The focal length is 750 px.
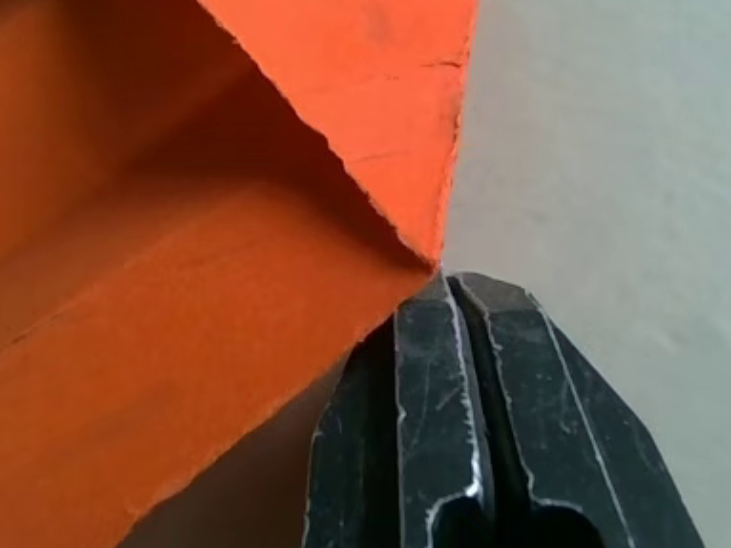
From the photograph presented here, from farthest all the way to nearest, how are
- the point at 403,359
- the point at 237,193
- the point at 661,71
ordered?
the point at 661,71
the point at 237,193
the point at 403,359

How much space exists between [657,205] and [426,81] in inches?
1.55

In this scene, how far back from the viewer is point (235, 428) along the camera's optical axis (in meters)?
0.079

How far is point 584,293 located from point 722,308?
0.060 feet

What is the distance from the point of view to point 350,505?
0.207 feet

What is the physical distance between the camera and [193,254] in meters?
0.090

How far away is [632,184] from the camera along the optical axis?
0.359ft

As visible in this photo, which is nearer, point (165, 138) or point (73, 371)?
point (73, 371)

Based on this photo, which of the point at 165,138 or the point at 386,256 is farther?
the point at 165,138

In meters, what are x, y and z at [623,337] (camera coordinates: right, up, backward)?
(0.035, -0.008, -0.100)

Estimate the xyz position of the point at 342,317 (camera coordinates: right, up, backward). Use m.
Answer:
(-0.002, -0.005, -0.081)

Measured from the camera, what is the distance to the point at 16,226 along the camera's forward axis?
0.419 ft

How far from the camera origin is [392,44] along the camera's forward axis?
98mm

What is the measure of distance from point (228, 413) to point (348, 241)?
22mm

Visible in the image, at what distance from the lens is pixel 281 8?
0.092 meters

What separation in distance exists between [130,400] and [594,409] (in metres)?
0.048

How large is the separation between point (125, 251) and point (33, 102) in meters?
0.055

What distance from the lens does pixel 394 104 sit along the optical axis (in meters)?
0.091

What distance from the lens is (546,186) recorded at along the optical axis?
11.1cm

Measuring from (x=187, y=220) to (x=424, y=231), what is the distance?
0.029m

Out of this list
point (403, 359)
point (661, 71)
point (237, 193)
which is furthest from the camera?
point (661, 71)

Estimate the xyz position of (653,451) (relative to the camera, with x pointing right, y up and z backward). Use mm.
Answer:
(25, -15, -65)

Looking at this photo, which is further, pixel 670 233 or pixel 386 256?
pixel 670 233
